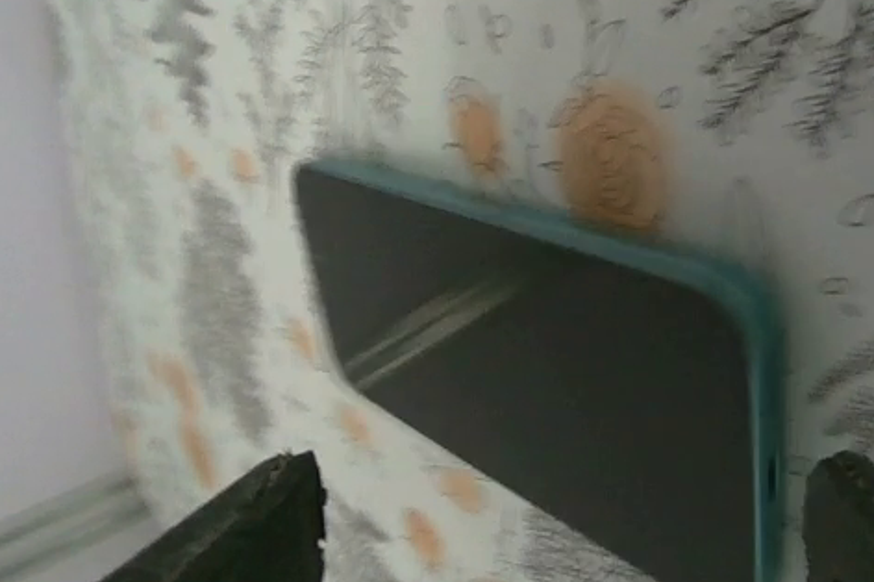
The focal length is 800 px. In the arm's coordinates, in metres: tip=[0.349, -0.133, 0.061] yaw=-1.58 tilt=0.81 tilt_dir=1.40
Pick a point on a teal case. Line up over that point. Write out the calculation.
Teal case: at (721, 278)
Spot straight below the gripper: (767, 366)
Error right in the image ≈ -0.009 m
Error up in the image ≈ 0.012 m
Image right, in the arm's axes = (cos(yaw), sin(yaw)) = (cos(-1.58), sin(-1.58)) = (-0.009, -1.000)
Image up, in the arm's axes = (-sin(yaw), cos(yaw)) = (1.000, -0.009)
Move = error right × image right + error up × image up = -0.009 × (-0.009, -1.000) + 0.012 × (1.000, -0.009) = (0.012, 0.009) m
New position = tip + move = (0.349, -0.133) + (0.012, 0.009) = (0.361, -0.124) m
Length of the move = √(0.012² + 0.009²) = 0.015 m
Already lined up (within 0.02 m)? 0.015 < 0.02, so yes
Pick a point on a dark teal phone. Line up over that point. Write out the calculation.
Dark teal phone: at (569, 347)
Spot straight below the gripper: (767, 366)
Error right in the image ≈ -0.040 m
Error up in the image ≈ -0.010 m, ignoring height (the point only appears above the landing spot because of the viewpoint)
Image right, in the arm's axes = (cos(yaw), sin(yaw)) = (cos(-1.58), sin(-1.58)) = (-0.009, -1.000)
Image up, in the arm's axes = (-sin(yaw), cos(yaw)) = (1.000, -0.009)
Move = error right × image right + error up × image up = -0.040 × (-0.009, -1.000) + (-0.010) × (1.000, -0.009) = (-0.010, 0.040) m
New position = tip + move = (0.349, -0.133) + (-0.010, 0.040) = (0.339, -0.093) m
Length of the move = √((-0.010)² + 0.040²) = 0.041 m
Already lined up (within 0.02 m)? 0.041 ≥ 0.02, so no
